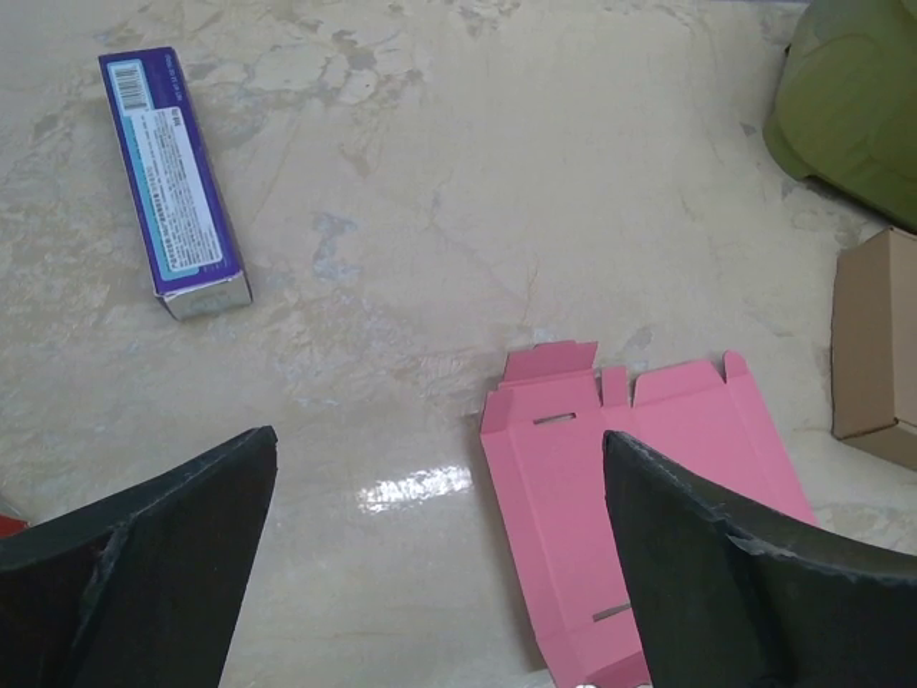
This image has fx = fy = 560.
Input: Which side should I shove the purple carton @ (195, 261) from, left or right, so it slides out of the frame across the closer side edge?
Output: right
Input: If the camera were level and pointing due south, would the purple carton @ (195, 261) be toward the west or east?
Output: east
